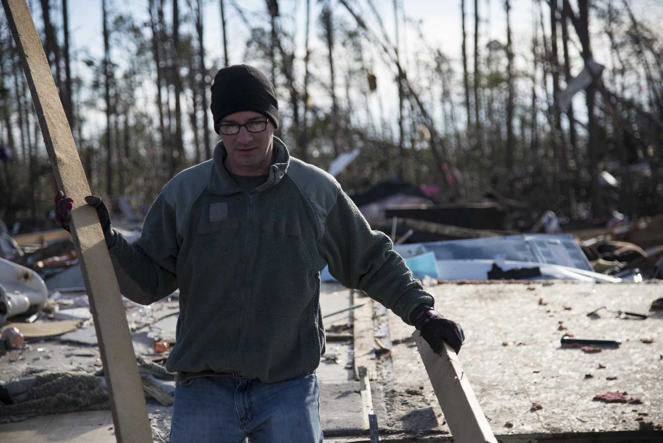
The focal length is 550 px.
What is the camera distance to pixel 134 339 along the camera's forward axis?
475 cm

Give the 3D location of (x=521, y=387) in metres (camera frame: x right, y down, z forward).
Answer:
(1.15, 1.01, 3.31)

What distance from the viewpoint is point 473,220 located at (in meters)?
10.0

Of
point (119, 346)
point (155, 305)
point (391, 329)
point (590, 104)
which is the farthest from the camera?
point (590, 104)

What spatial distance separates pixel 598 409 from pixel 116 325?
8.27 ft

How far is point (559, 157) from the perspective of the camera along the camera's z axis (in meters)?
13.5

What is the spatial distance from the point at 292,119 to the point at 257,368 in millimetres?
17874

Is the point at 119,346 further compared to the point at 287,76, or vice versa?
the point at 287,76

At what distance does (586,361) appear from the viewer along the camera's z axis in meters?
3.68

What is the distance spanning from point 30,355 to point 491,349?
361 centimetres

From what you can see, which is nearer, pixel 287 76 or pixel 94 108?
pixel 287 76

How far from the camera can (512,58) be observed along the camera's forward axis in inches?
632

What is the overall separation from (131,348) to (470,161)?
18.2 metres

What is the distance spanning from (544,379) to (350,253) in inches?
77.2

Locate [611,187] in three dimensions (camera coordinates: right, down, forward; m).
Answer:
(7.16, -0.85, 13.95)

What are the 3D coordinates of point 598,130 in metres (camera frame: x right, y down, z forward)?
(9.80, -3.35, 20.06)

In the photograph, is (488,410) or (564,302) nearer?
(488,410)

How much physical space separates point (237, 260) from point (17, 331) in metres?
3.64

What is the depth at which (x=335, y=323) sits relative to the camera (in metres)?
4.99

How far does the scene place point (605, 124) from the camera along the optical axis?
1992 cm

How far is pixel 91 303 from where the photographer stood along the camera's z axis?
1.78 metres

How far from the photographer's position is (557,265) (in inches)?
277

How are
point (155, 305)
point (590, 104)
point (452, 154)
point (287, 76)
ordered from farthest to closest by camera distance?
point (452, 154)
point (287, 76)
point (590, 104)
point (155, 305)
